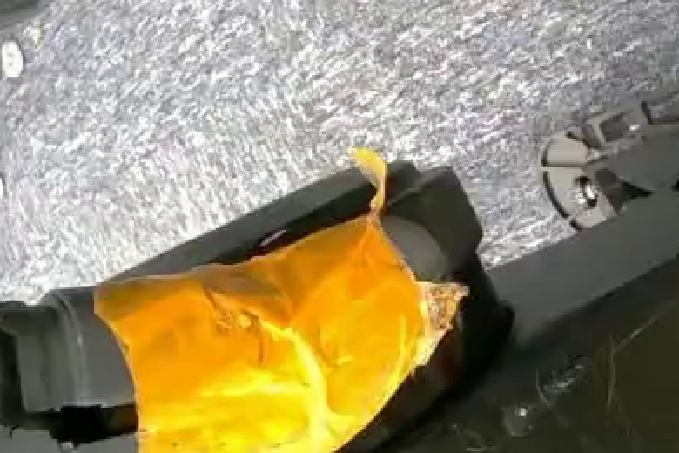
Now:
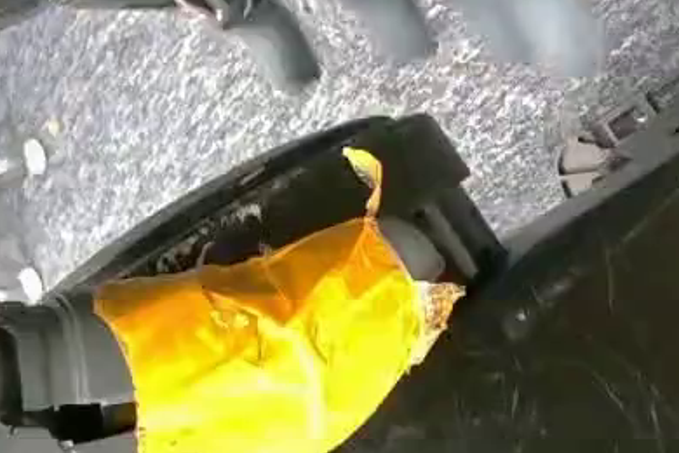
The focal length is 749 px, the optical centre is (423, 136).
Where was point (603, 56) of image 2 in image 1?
[604, 55]
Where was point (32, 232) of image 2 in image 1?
[0, 135]
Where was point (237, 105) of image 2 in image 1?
[228, 42]
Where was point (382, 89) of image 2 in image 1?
[377, 51]
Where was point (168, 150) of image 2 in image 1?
[150, 76]
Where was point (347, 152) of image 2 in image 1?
moved
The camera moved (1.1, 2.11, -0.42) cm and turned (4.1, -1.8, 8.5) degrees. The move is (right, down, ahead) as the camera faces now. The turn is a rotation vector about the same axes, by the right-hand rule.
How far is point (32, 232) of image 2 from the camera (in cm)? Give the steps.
Same point in image 1: (0, 135)
Lens distortion: small
Corrected for the turn = (0, 135) rotated by (-4.1, 1.8, -8.5) degrees = (37, 248)
Disparity in y = 248 - 232 = 16 px
Pixels from centre = 248 - 136 = 112 px
Depth = (focal length * move down - pixels from centre * move ahead) / disparity = (749 * 2.11 - 112 * (-0.42)) / 16 = (1580.39 - (-47.04)) / 16 = 1627.43 / 16 = 101.7 cm
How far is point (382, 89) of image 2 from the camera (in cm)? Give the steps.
Same point in image 1: (377, 51)
Lens distortion: small
Corrected for the turn = (377, 51) rotated by (-4.1, 1.8, -8.5) degrees = (393, 111)
Disparity in y = 111 - 89 = 22 px
Pixels from centre = 111 - 136 = -25 px
Depth = (focal length * move down - pixels from centre * move ahead) / disparity = (749 * 2.11 - (-25) * (-0.42)) / 22 = (1580.39 - 10.5) / 22 = 1569.89 / 22 = 71.4 cm
